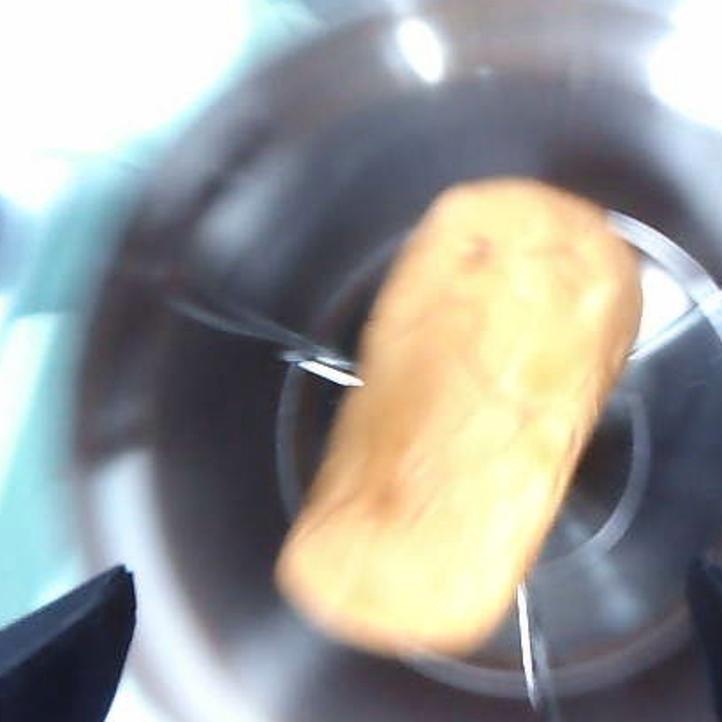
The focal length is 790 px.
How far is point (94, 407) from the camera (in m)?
0.158
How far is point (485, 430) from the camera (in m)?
0.133
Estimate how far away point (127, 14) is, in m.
0.192
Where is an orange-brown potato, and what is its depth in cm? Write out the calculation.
Pixel: (458, 488)
Endpoints: (359, 373), (576, 469)
Apparent size = √((576 - 359)² + (469 - 373)²) = 237 px
Physical size ≈ 4.3 cm
Depth = focal length · physical size / apparent size = 790 · 4.3 / 237 = 14.3 cm
